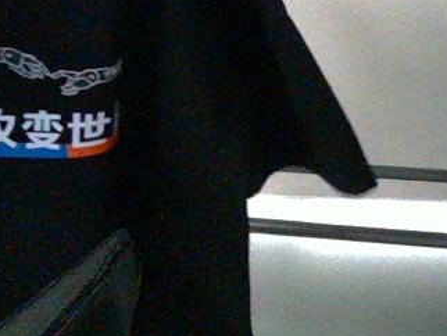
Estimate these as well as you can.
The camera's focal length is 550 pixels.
Operator: Need the closer of the spot at [89, 115] and the spot at [122, 278] to the camera.
Robot: The spot at [122, 278].
Operator: Is the spot at [99, 252] more remote from the camera than the spot at [22, 85]? True or false?
Robot: False.
Operator: How far would I have to move to get from the spot at [106, 139] to the spot at [99, 252] in a straight line? (Unit: mm)
Robot: 304 mm.
Operator: Does the spot at [97, 92] appear closer to the camera than the spot at [75, 298] in this picture? True or false?
Robot: False.
Operator: Need depth of the spot at [106, 139] from the camera. (Unit: mm)
Robot: 391 mm.
Operator: Length of the straight line joining the spot at [75, 298] and the spot at [89, 115]? (Unit: mm)
Robot: 310 mm.
Operator: What is the distance between the spot at [22, 85] and the spot at [122, 278], measured point to point? (Unit: mm)
Robot: 345 mm.
